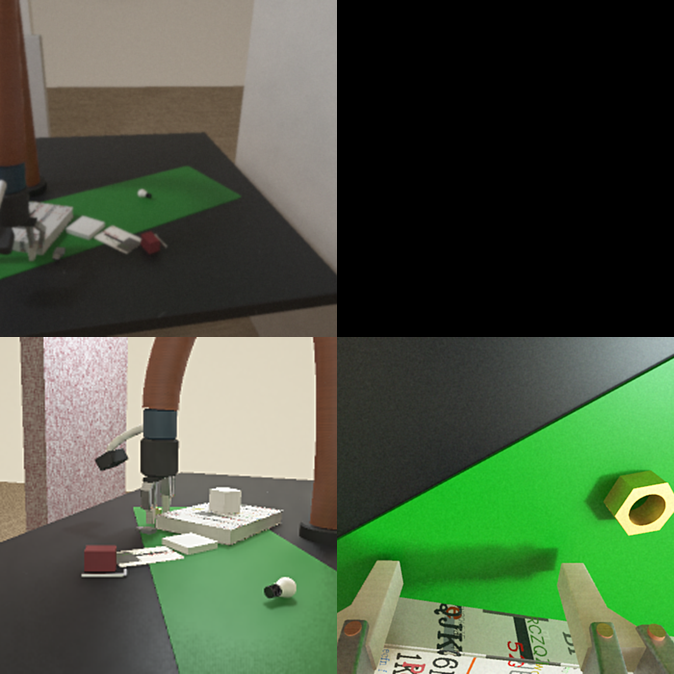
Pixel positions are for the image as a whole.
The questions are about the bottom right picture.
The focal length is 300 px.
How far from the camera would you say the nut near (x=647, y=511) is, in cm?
11.4 cm

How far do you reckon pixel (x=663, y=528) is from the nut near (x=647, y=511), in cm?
1.8 cm

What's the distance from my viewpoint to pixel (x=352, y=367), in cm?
8.2 cm

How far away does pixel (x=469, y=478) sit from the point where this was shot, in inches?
4.0 in

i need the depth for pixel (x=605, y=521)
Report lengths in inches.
4.7 in

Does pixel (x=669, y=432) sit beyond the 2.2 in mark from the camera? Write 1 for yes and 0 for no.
1

